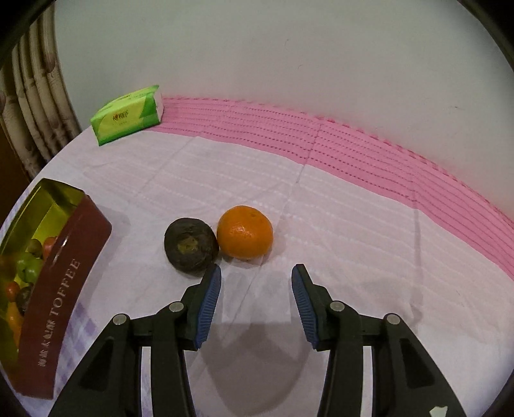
If an outpainting tool extended the scene outward past the soft green tissue pack, away from the dimpled orange mandarin at column 245, row 232, which border would grow, right or left?
=> Left
Which side of the soft green tissue pack, left or right in the image, would need padding to protect it from a sideways knock against the dimpled orange mandarin at column 245, row 232?
=> Right
Plotting raw top-origin pixel (x, y) centers on a standard y-up chart, which point sits nearer the chart's bottom, the soft green tissue pack or the wrinkled dark fruit at column 191, row 246?
=> The soft green tissue pack
In a nearest-first ordering of the soft green tissue pack and the wrinkled dark fruit at column 191, row 246 by distance from the camera, would placing the wrinkled dark fruit at column 191, row 246 second be wrong or correct?
=> Wrong
